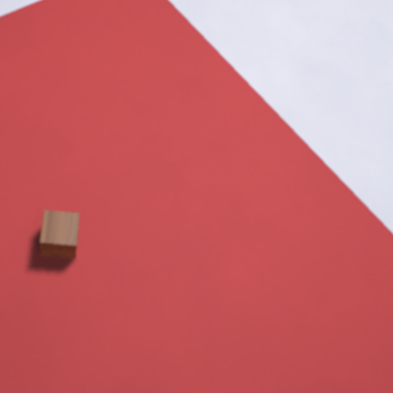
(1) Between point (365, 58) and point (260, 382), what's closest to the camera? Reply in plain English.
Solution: That's point (260, 382).
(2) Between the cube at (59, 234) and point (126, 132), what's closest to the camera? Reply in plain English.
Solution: That's the cube at (59, 234).
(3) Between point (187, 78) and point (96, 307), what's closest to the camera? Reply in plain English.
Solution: That's point (96, 307).
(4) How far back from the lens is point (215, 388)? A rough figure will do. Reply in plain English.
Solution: I'd estimate 0.35 metres.
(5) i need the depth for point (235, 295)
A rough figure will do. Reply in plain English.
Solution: Looks like 0.38 metres.
